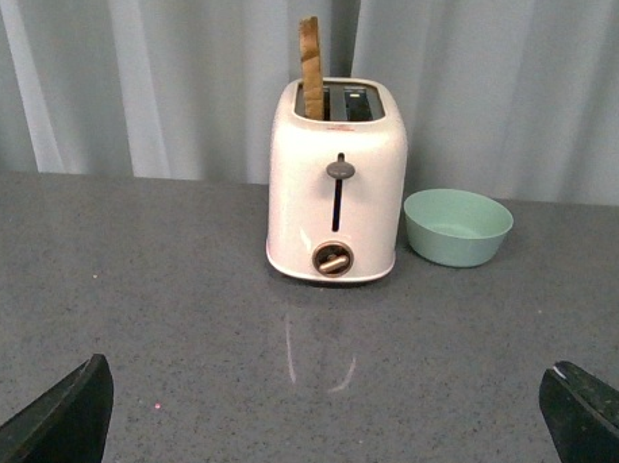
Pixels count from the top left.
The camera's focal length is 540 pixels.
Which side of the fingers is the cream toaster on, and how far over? 45 mm to the right
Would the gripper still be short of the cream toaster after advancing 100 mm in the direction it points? yes
